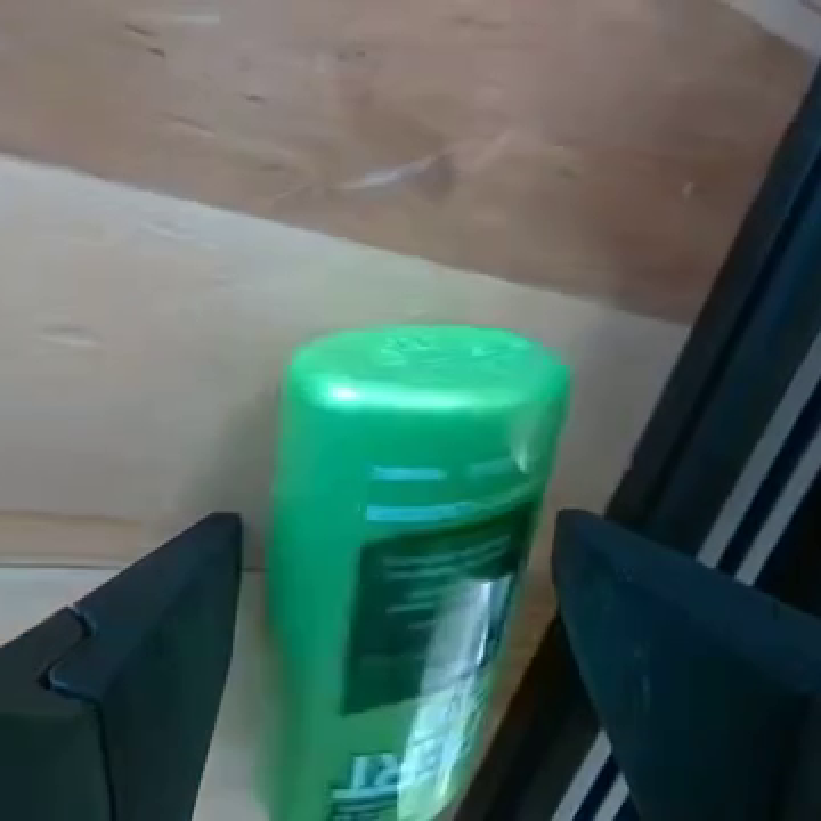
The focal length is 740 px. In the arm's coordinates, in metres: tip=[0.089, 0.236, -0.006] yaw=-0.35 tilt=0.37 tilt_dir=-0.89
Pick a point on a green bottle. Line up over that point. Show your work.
Green bottle: at (423, 411)
Going straight down, the gripper lands at: (409, 536)
Gap right in the picture ≈ -0.003 m
Gap up in the picture ≈ 0.026 m
Picture right, in the arm's axes = (cos(yaw), sin(yaw)) = (cos(-0.35), sin(-0.35)) = (0.939, -0.343)
Picture up, in the arm's axes = (-sin(yaw), cos(yaw)) = (0.343, 0.939)
Move = gap right × picture right + gap up × picture up = -0.003 × (0.939, -0.343) + 0.026 × (0.343, 0.939) = (0.006, 0.025) m
Target = tip + move = (0.089, 0.236) + (0.006, 0.025) = (0.095, 0.261) m
Length of the move = √(0.006² + 0.025²) = 0.026 m
Lined up before moving (within 0.02 m)? 0.026 ≥ 0.02, so no
